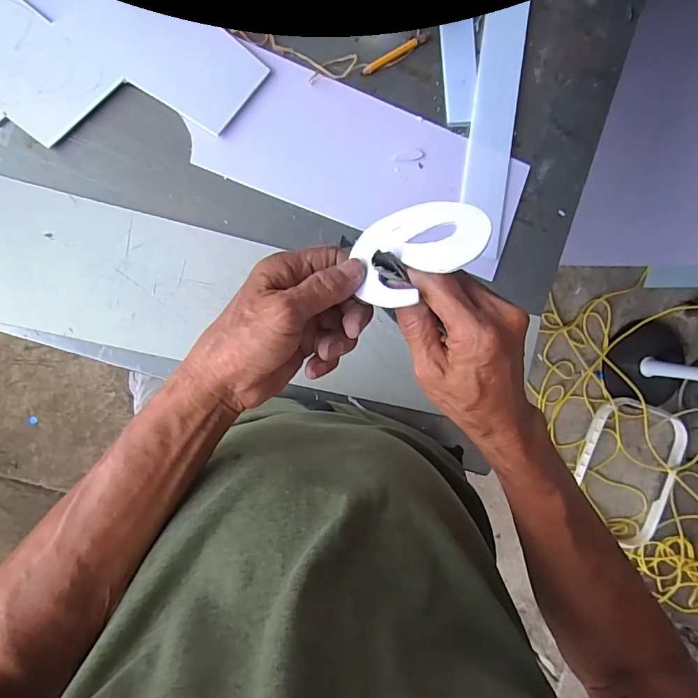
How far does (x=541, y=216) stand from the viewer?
528mm

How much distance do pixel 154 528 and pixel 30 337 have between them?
294mm

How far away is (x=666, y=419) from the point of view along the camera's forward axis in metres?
1.43

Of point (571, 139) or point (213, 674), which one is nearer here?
point (213, 674)

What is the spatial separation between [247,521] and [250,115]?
1.321 feet

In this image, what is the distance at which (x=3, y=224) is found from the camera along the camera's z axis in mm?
436

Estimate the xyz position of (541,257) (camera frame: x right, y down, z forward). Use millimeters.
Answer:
(227, -108, 527)

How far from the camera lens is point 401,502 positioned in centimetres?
28.3

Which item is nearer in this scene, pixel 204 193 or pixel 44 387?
pixel 204 193

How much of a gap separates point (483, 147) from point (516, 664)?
1.578ft

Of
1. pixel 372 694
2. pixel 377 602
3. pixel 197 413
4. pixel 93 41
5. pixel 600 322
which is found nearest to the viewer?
pixel 372 694

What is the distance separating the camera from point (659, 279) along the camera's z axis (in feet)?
4.95

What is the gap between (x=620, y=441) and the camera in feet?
4.62

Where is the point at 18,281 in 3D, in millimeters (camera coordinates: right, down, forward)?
(-326, -66, 441)

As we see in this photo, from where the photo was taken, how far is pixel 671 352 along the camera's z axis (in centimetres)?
140.8

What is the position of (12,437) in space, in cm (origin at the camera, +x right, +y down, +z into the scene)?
(-87.1, 23.1, 115.9)

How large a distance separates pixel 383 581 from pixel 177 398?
0.16 metres

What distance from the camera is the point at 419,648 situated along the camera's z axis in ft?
0.72

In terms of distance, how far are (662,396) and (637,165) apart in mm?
753

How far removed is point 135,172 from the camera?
458mm

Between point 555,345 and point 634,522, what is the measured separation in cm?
65.9

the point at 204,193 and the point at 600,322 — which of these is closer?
the point at 204,193

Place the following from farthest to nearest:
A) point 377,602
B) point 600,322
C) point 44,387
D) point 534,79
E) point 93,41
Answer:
point 600,322 → point 44,387 → point 534,79 → point 93,41 → point 377,602
